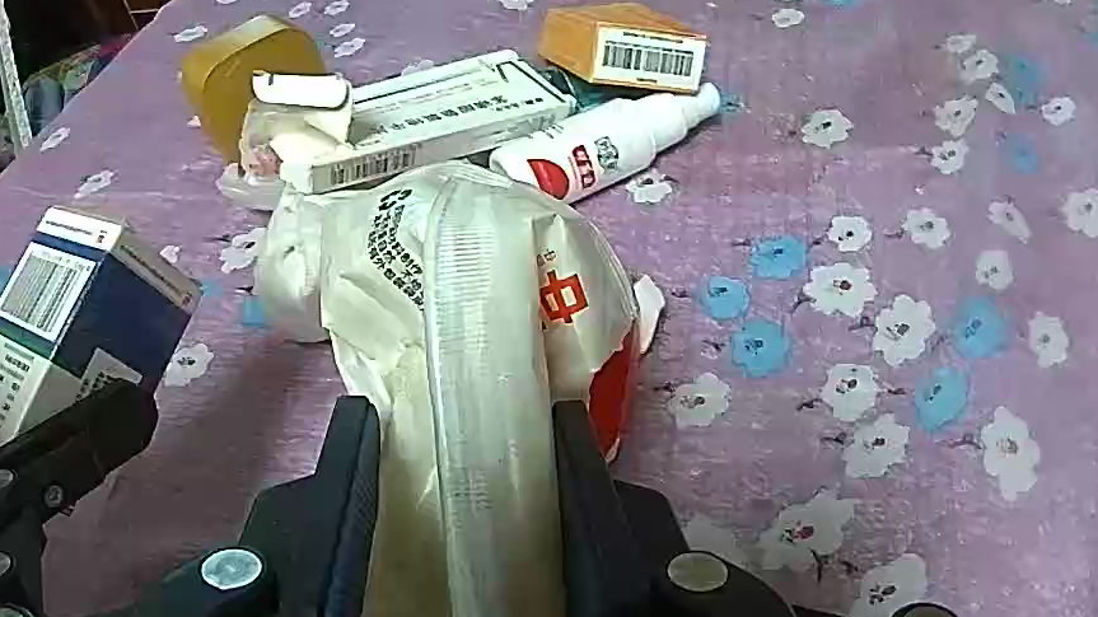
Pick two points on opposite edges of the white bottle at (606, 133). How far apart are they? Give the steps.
Actual size ≈ 3.0 cm
Edges: (595, 107), (625, 178)
Size in pixels = √((625 − 595)² + (178 − 107)²) = 77 px
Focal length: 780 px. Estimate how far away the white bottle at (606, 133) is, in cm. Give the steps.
Depth = focal length × actual size ÷ size in pixels = 780 × 3.0 ÷ 77 = 30.4 cm
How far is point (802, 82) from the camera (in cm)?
33.1
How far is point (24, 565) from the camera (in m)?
0.117
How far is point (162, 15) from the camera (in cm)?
60.8
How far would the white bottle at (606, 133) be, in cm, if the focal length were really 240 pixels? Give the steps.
Depth = focal length × actual size ÷ size in pixels = 240 × 3.0 ÷ 77 = 9.4 cm
